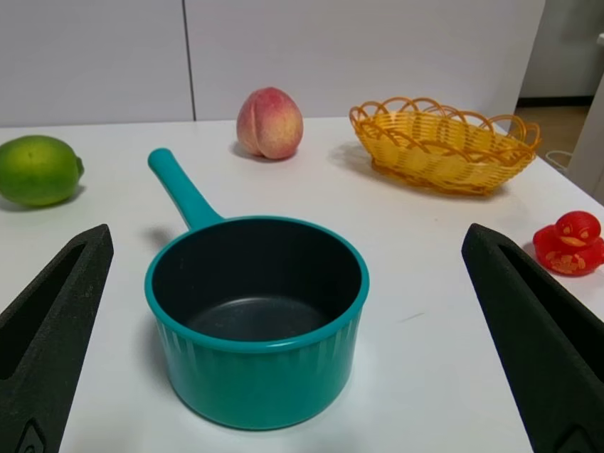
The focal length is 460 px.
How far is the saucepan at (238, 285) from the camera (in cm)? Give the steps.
True size ≈ 11.6 cm
Opposite edges: (182, 400), (273, 217)
Size in pixels = √((273 - 182)² + (400 - 217)²) = 204 px
Distance from the camera = focal length · true size / size in pixels = 460 · 11.6 / 204 = 26.2 cm
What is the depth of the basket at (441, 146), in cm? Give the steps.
True size ≈ 15.4 cm
Opposite edges: (353, 128), (527, 164)
Size in pixels = √((527 - 353)² + (164 - 128)²) = 178 px
Distance from the camera = focal length · true size / size in pixels = 460 · 15.4 / 178 = 39.8 cm
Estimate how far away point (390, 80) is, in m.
0.614
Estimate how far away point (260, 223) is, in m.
0.278
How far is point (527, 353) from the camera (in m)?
0.089
